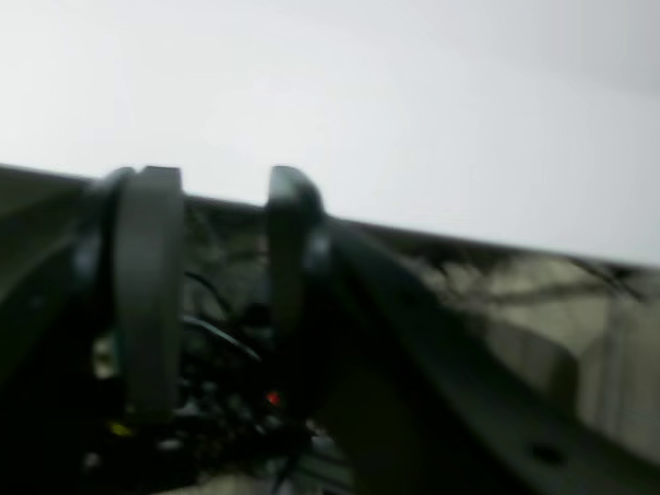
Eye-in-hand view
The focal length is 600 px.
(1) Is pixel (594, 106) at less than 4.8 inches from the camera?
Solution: no
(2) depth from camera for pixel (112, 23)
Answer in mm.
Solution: Pixel (112, 23) sits about 147 millimetres away.
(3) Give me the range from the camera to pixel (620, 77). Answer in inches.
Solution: Roughly 11.2 inches from the viewpoint.
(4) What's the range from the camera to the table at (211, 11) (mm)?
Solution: It's about 164 millimetres away.
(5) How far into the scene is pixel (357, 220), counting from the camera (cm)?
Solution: Estimated at 18.7 centimetres.
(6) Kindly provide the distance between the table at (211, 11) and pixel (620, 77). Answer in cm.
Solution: About 20.1 centimetres apart.
